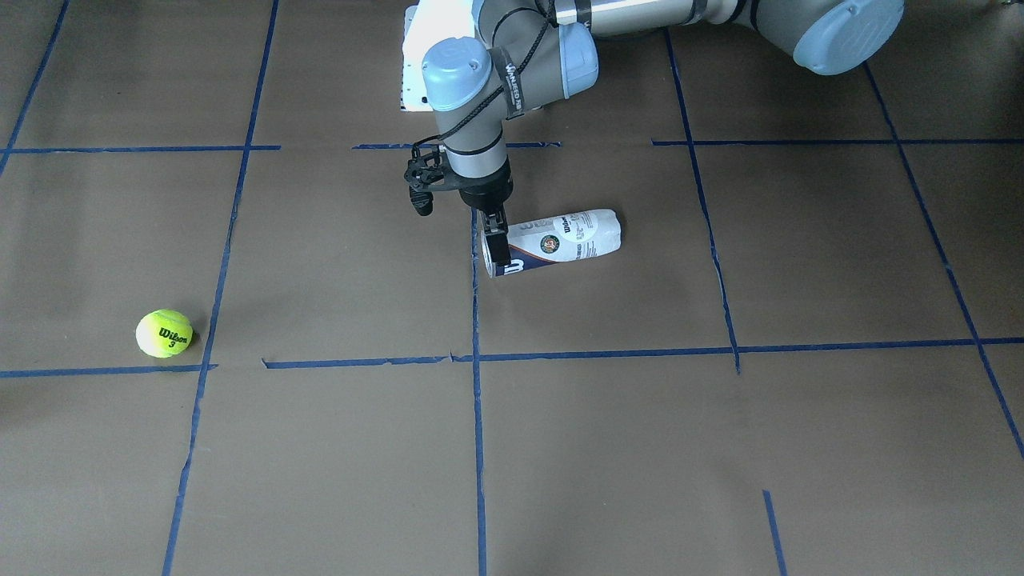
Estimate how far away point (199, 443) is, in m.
0.766
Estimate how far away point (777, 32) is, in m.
0.737
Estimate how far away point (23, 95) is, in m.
0.986
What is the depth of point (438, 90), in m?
0.589
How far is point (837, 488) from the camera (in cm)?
78.0
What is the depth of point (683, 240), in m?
0.930
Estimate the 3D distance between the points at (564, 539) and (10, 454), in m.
0.758
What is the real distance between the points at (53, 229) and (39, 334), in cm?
18.3
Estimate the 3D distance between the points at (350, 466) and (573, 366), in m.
0.348
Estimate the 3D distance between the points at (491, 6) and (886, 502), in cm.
85.9
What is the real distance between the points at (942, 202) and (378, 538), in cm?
110.3
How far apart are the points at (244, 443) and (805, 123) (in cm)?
111.4
